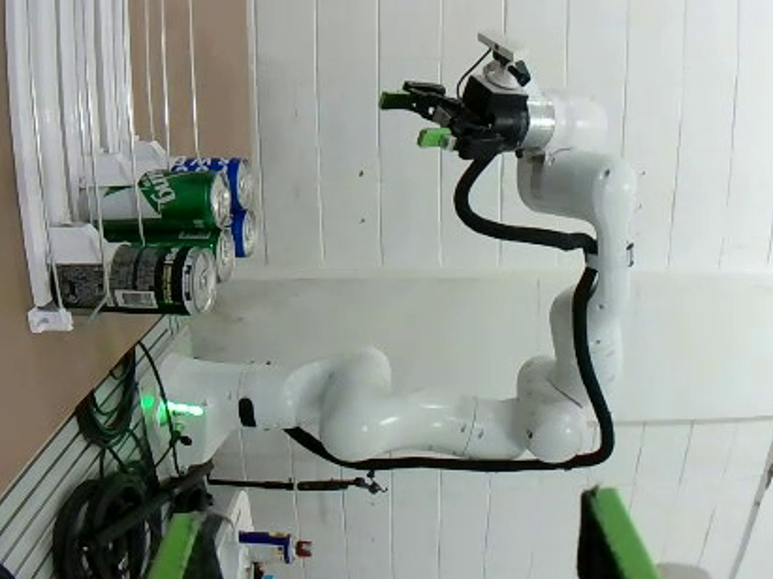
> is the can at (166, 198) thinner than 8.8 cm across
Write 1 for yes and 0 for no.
1
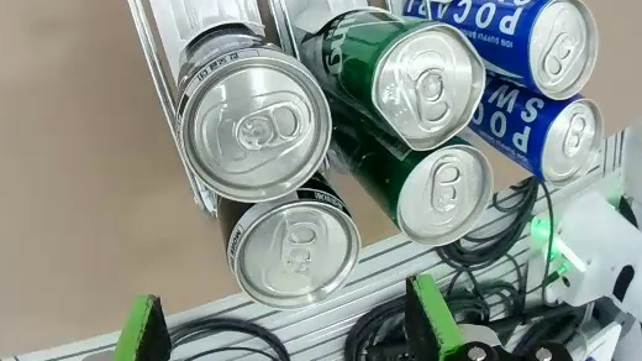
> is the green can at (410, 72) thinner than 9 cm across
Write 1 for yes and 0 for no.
1
